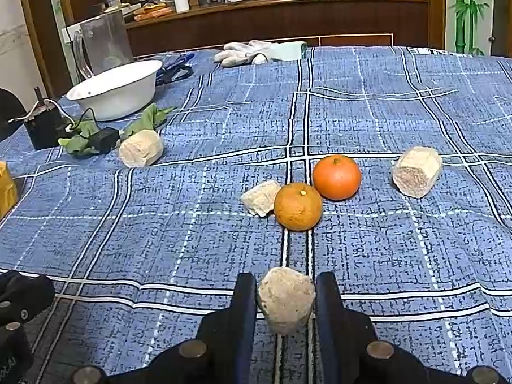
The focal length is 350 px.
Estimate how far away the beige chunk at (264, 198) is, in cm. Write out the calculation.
Physical span ≈ 2.8 cm
Opposite edges: (246, 209), (281, 189)
Span in the image = √((281 - 246)² + (209 - 189)²) = 40 px
Depth = focal length × physical span / span in the image = 350 × 2.8 / 40 = 24.5 cm
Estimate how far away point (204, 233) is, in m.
0.24
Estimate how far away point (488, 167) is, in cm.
26.2
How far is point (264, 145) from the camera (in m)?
0.33
